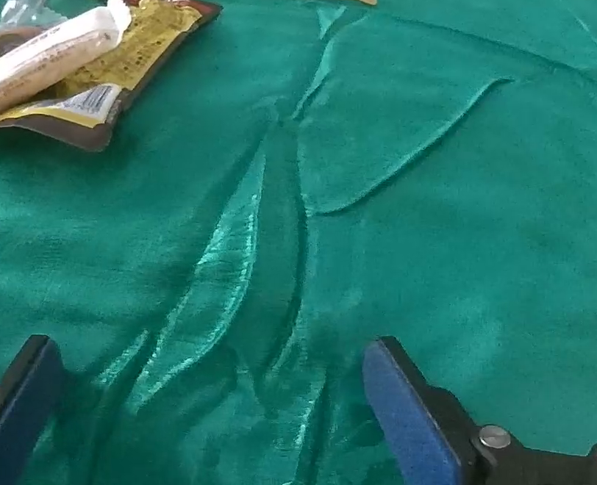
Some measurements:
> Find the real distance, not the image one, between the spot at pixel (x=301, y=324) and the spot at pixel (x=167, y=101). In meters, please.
0.114 m.
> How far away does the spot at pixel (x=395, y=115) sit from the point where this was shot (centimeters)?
19.7 cm.
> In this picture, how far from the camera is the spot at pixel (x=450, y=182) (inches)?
6.9 in.
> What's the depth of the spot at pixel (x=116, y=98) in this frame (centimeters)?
14.9 cm.
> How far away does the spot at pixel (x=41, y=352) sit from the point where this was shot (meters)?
0.095 m.
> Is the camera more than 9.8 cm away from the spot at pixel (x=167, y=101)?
Yes.
